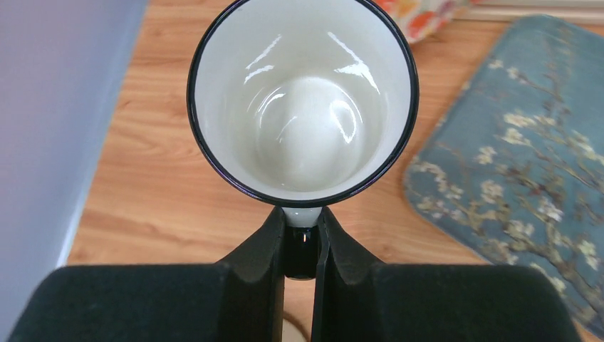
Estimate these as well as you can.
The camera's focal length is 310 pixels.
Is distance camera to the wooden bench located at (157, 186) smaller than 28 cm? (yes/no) no
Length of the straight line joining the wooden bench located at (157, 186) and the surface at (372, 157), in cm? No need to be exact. 38 cm
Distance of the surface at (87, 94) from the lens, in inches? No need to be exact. 18 in
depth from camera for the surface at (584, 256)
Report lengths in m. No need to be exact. 0.32 m
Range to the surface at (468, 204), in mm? 356 mm
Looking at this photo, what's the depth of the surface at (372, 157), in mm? 120 mm
